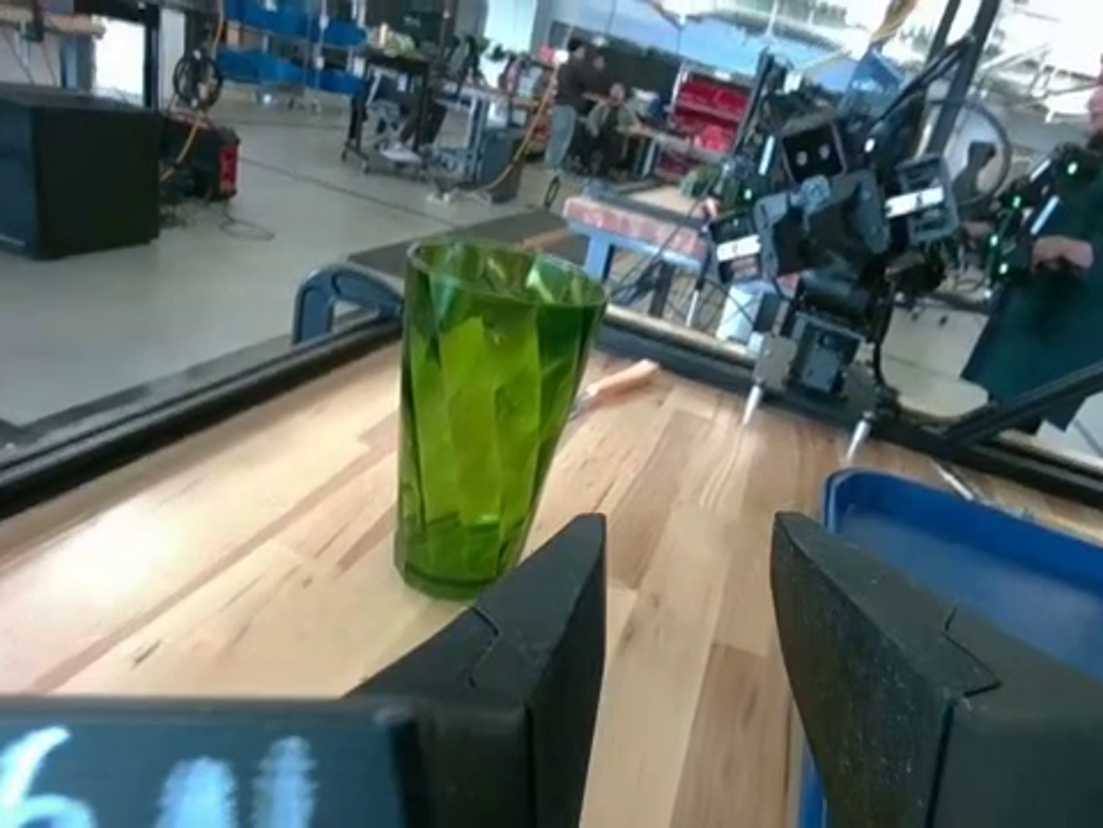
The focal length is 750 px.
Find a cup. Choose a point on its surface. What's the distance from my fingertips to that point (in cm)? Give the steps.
Where the fingertips would meet: pixel (699, 550), depth ≈ 11.0 cm
Cup: pixel (504, 307), depth ≈ 29.7 cm
Ahead = object depth - fingertip depth = 29.7 - 11.0 = 18.7 cm
Right of the fingertips ≈ -6.0 cm
Down from the fingertips ≈ -6.4 cm
Straight-line distance = √(ahead² + right² + down²) = √(18.7² + (-6.0)² + (-6.4)²) = 20.7 cm
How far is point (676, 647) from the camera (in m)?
0.374
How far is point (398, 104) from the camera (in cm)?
559.4
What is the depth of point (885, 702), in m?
0.071
